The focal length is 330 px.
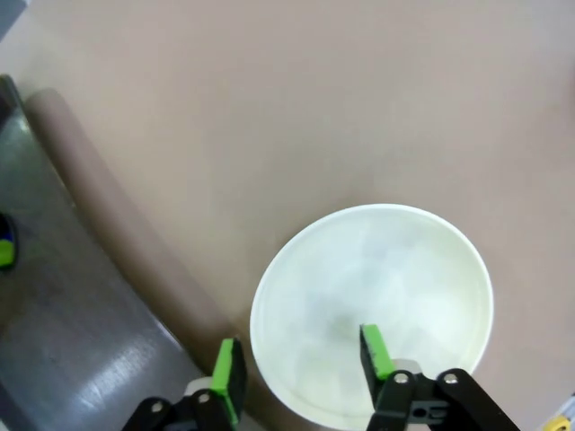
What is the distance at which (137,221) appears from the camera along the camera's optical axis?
0.590 feet

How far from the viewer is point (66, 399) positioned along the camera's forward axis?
179 millimetres

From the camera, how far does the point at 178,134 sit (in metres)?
0.175

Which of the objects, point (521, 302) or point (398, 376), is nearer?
point (398, 376)

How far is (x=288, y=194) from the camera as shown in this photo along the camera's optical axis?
0.586ft

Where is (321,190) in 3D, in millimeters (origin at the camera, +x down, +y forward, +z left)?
(-18, 178, -22)

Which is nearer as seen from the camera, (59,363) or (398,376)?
(398,376)

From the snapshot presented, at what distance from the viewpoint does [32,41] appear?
16.6cm

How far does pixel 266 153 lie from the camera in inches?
6.94

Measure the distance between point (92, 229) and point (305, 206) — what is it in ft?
0.421

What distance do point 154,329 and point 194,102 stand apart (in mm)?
132

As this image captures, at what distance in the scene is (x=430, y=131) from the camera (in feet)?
0.577

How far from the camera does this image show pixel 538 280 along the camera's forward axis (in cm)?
18.6

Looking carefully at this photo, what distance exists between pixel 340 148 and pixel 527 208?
5.60 inches

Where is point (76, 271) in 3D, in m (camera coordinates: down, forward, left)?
(0.029, 0.167, 0.121)

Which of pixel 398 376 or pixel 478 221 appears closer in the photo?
pixel 398 376

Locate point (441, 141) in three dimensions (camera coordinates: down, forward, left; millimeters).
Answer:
(-49, 176, -97)

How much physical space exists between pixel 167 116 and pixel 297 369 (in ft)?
0.504

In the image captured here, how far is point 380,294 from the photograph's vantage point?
0.502 ft

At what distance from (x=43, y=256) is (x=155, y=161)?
0.314ft

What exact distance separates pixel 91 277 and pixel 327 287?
134 millimetres
